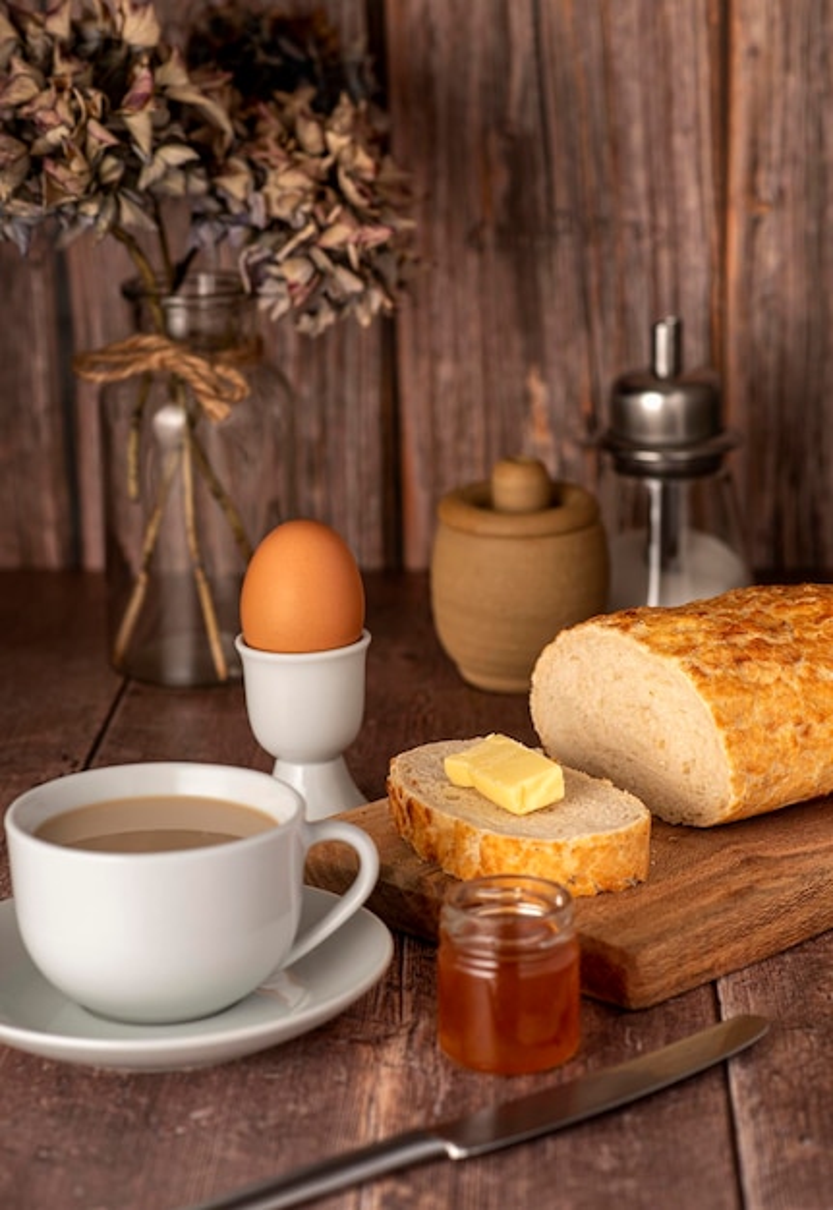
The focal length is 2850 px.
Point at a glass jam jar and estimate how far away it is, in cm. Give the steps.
Position in the image: (509, 975)
Endpoints: (505, 876), (511, 1073)
Size in pixels = sqrt((511 - 505)^2 + (1073 - 876)^2) = 197 px
Actual size: about 6.1 cm
Distance = focal length * actual size / size in pixels = 2850 * 6.1 / 197 = 88.2 cm
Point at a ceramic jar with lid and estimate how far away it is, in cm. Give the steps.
Position in the image: (515, 571)
Endpoints: (478, 687), (544, 466)
Size in pixels = sqrt((544 - 478)^2 + (687 - 466)^2) = 231 px
Actual size: about 9.5 cm
Distance = focal length * actual size / size in pixels = 2850 * 9.5 / 231 = 117.2 cm
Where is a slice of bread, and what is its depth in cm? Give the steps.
Position in the image: (520, 841)
Endpoints: (389, 799), (648, 853)
Size in pixels = sqrt((648 - 389)^2 + (853 - 799)^2) = 265 px
Actual size: about 8.8 cm
Distance = focal length * actual size / size in pixels = 2850 * 8.8 / 265 = 94.6 cm
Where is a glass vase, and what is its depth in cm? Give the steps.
Position in the image: (190, 478)
Endpoints: (171, 683), (209, 273)
Size in pixels = sqrt((209 - 171)^2 + (683 - 273)^2) = 412 px
Actual size: about 17.5 cm
Distance = focal length * actual size / size in pixels = 2850 * 17.5 / 412 = 121.1 cm
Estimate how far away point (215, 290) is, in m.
1.198
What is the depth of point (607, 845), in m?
0.941
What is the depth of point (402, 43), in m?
1.315
